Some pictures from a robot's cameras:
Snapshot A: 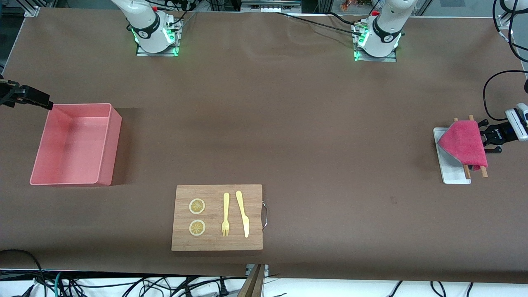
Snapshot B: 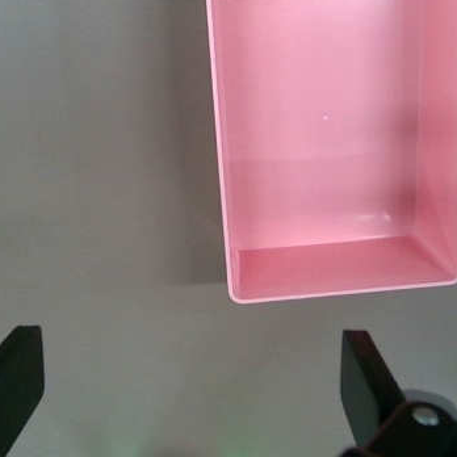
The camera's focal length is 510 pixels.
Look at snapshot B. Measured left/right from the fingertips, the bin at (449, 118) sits 23 centimeters to the right.
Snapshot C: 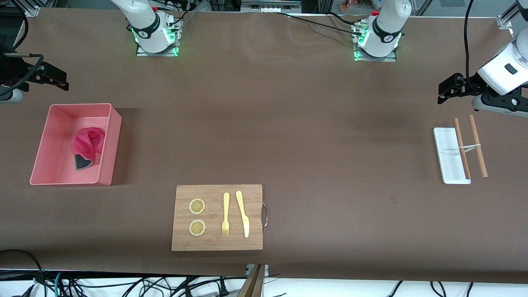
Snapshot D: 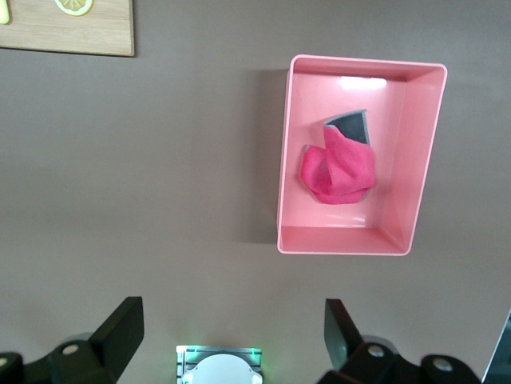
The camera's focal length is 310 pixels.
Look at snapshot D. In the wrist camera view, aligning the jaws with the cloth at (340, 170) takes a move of 16 centimeters to the right and 5 centimeters up.
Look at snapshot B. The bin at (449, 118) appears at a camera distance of 51 centimeters.
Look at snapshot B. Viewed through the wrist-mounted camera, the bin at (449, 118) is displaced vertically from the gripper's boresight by 6 centimeters up.
